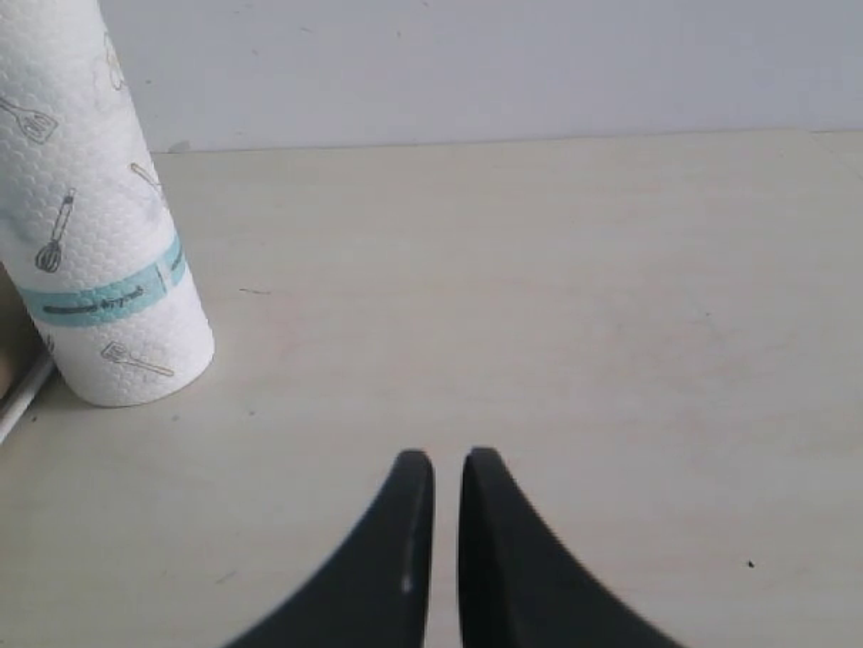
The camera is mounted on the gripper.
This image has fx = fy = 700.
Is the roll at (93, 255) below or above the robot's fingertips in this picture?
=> Above.
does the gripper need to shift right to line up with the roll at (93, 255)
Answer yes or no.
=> No.
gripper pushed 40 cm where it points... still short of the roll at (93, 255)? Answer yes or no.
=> No.
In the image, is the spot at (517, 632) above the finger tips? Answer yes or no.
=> No.
